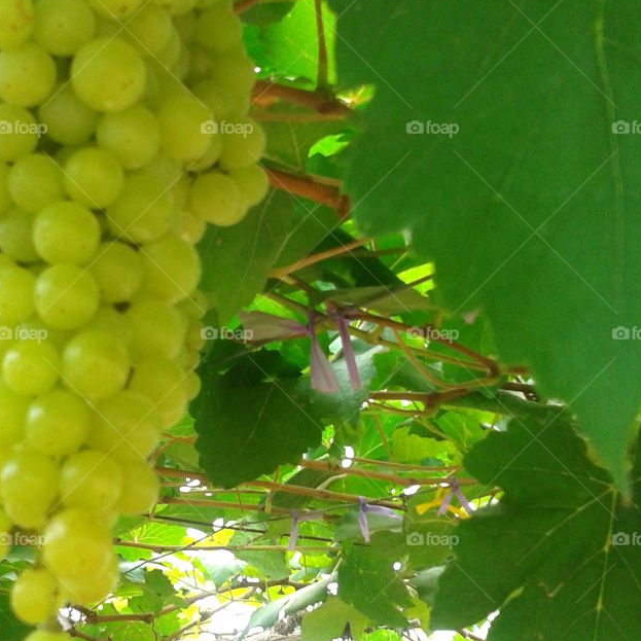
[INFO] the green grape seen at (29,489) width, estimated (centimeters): 2
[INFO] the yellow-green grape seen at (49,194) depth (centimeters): 43
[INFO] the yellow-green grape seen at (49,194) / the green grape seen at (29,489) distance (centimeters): 8
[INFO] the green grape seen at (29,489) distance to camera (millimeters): 392
